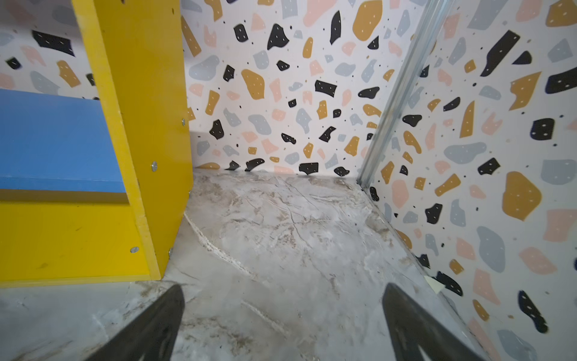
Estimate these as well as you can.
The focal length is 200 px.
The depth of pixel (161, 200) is 0.243 meters.
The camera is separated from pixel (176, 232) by 0.308 meters.
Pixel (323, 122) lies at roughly 0.496 meters from the camera.
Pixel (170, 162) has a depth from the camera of 0.263 meters.
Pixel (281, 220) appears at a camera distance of 0.379 meters.
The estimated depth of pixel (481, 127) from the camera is 0.327 meters.
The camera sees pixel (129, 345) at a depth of 0.062 meters.
